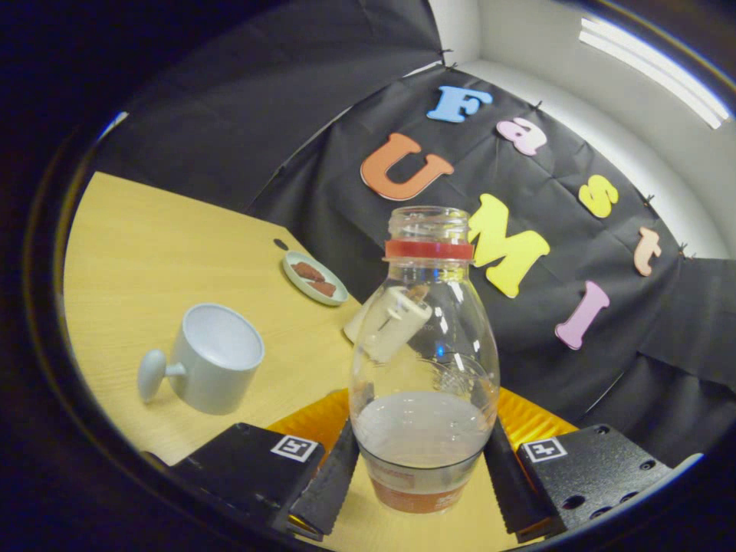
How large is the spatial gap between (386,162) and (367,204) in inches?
8.54

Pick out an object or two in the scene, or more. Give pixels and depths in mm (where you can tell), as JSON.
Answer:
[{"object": "wooden table", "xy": [147, 245]}, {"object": "pale grey cup", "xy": [216, 356], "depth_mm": 173}, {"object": "red neck ring", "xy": [428, 250]}, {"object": "small dish", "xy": [313, 277], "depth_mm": 671}, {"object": "orange ribbed coaster", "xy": [530, 422]}, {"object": "juice bottle", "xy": [423, 360], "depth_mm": 78}]

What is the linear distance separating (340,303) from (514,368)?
662 mm

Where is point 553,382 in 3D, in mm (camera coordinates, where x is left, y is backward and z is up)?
(-691, -686, -480)

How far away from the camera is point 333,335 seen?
48.4 centimetres

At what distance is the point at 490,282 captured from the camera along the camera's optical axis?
0.78m

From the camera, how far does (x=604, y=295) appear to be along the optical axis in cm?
65.9

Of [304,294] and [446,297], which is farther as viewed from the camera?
[304,294]

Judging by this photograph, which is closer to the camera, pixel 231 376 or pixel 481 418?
pixel 481 418

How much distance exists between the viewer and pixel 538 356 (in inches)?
28.00

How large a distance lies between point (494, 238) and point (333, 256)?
57.4 centimetres

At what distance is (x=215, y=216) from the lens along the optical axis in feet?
1.90

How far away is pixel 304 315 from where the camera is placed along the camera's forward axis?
1.606 feet

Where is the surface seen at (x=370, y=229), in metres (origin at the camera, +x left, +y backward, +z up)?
(-0.005, -0.873, 0.186)

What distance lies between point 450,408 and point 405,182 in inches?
36.44

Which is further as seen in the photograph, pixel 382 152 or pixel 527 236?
pixel 382 152

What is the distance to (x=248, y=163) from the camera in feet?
2.65

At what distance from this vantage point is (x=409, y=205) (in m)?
0.86
